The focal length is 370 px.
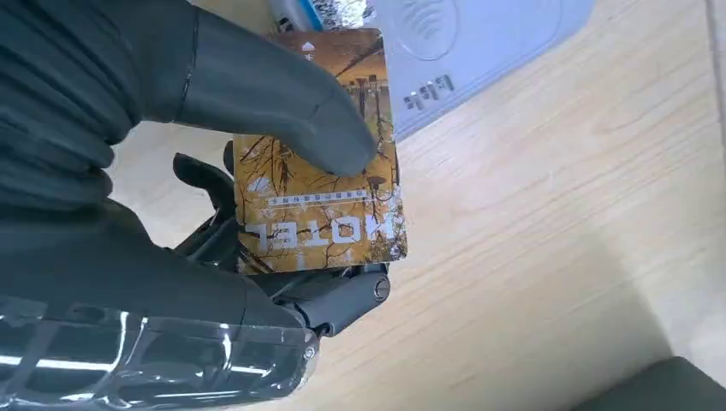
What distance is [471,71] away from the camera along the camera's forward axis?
0.539 ft

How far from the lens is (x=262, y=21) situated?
166 millimetres

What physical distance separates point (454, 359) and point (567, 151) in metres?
0.182

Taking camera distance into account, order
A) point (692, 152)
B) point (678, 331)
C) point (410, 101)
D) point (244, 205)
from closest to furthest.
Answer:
point (244, 205) < point (410, 101) < point (692, 152) < point (678, 331)

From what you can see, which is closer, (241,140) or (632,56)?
(241,140)

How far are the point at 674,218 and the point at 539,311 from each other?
0.116 metres

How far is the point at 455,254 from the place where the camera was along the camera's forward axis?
0.805 feet

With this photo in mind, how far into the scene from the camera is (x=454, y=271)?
0.253m

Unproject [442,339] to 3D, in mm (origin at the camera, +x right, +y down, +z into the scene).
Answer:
(61, 101, 285)

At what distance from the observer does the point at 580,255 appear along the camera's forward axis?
26.6cm

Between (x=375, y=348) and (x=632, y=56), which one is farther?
(x=375, y=348)

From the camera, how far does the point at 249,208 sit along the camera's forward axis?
122 mm

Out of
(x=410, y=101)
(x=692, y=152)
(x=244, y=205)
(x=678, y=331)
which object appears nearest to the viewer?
(x=244, y=205)

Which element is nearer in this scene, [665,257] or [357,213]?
[357,213]

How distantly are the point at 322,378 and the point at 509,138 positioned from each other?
0.218 meters

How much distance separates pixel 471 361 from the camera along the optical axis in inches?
12.01

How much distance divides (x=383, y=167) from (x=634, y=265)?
26.3 centimetres

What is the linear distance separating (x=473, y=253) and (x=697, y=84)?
6.41 inches

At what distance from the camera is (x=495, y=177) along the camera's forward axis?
0.222m

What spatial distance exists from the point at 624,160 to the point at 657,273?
12.2 centimetres

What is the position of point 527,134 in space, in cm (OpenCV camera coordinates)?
(9.4, -4.2, 21.2)

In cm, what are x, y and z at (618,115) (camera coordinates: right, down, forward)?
(15.0, -5.5, 21.6)

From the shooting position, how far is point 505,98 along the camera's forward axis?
0.200 m
